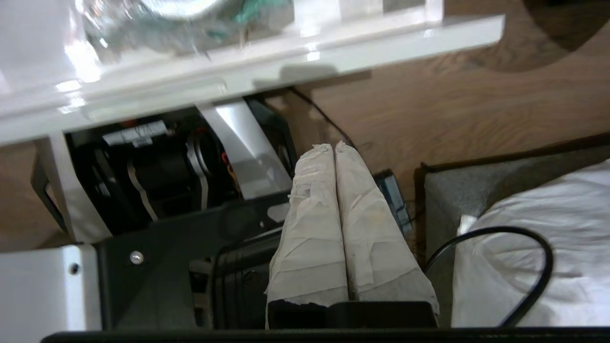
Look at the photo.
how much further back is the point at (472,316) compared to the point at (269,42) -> Around 30.2 cm.
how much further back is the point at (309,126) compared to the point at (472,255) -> Around 29.1 cm.
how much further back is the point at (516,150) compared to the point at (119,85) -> Around 62.6 cm.
